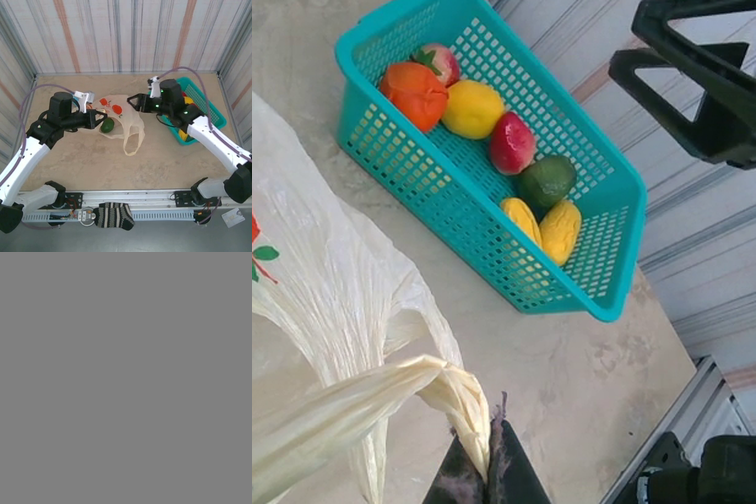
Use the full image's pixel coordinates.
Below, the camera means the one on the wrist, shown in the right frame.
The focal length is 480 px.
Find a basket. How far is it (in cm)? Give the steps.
Location: (446, 195)
Edge pixels: (363, 17), (623, 307)
Size in the image = sqrt((623 - 363)**2 + (307 - 17)**2) = 389 px
True size ~ 35.8 cm
Distance from the camera = focal length * true size / size in the image = 480 * 35.8 / 389 = 44.2 cm
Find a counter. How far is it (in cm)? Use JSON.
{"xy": [579, 368], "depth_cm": 56.4}
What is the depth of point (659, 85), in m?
0.70
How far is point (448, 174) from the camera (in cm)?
39.6
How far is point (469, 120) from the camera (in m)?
0.55
